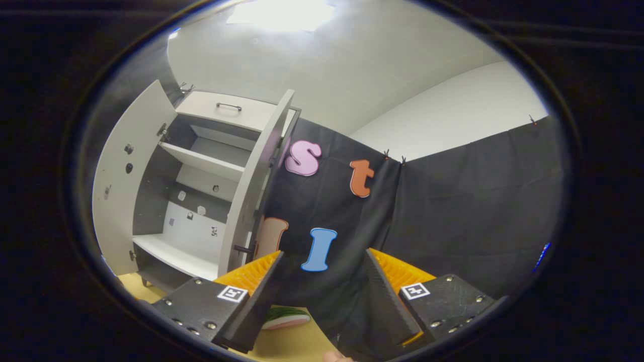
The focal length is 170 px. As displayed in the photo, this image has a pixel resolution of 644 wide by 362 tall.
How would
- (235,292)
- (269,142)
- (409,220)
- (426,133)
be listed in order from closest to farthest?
(235,292), (269,142), (409,220), (426,133)

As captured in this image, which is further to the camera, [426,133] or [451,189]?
[426,133]

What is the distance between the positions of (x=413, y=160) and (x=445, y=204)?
441mm

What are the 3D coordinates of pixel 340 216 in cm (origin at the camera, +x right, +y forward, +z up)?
(10.1, 90.8, -20.9)

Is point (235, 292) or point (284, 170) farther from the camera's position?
point (284, 170)

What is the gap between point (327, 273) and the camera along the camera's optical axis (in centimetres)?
83.5

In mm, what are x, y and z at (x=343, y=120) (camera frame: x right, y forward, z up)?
(281, 1984, 962)

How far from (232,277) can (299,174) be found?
0.817 m

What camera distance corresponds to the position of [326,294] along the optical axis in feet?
2.622

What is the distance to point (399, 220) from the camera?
2.900ft

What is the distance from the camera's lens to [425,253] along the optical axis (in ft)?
2.051

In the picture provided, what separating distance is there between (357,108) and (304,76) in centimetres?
75.4

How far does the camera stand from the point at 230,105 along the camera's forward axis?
18.51 inches

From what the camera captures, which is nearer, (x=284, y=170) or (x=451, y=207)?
(x=451, y=207)

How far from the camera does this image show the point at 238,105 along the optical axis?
0.500 metres

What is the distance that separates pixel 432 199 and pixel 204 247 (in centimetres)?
125.4

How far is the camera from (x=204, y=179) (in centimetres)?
68.1

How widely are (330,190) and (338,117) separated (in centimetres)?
145.7

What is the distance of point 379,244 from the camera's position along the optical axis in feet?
2.957

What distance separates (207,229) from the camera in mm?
647

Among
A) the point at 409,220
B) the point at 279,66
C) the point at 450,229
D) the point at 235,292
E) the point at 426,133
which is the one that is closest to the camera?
the point at 235,292

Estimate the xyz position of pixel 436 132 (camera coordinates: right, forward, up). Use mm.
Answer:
(842, 917, 432)

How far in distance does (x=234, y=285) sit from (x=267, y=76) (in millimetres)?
1981
